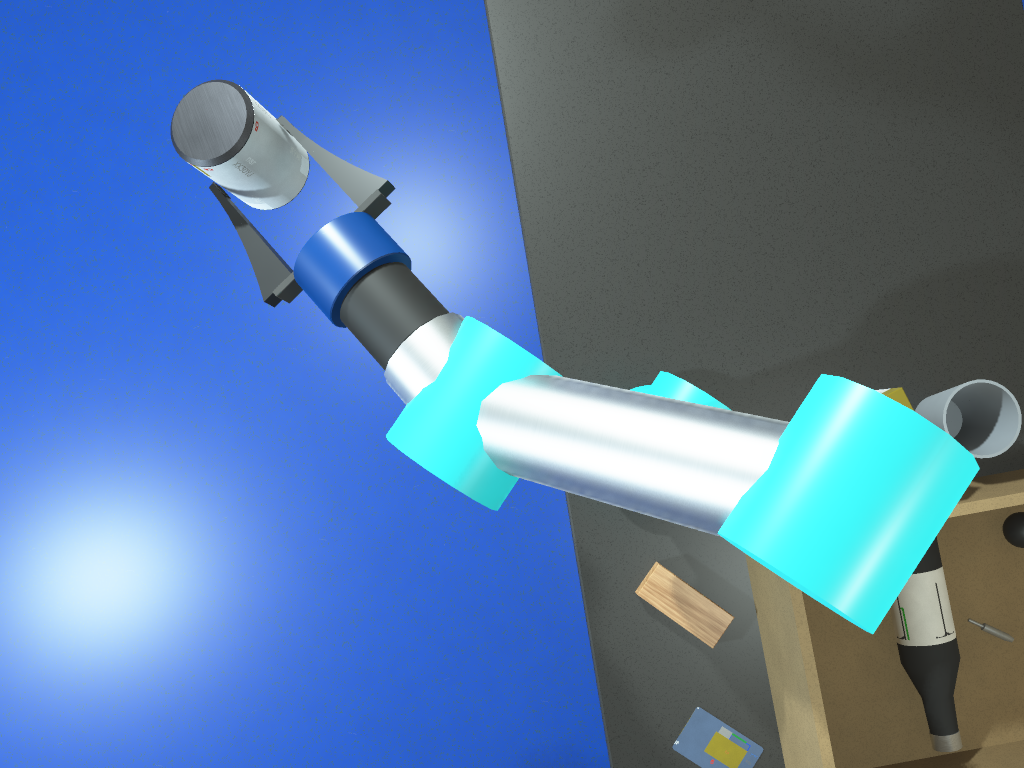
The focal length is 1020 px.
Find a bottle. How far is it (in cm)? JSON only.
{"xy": [930, 646], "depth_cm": 106.1}
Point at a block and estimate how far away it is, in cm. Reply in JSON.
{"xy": [684, 604], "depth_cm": 110.3}
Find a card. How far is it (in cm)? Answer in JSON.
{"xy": [715, 743], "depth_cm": 111.6}
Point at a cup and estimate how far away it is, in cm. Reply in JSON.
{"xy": [976, 416], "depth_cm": 110.2}
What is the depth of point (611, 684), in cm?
112.0
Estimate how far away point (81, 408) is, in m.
2.060
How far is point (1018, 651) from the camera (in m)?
1.119
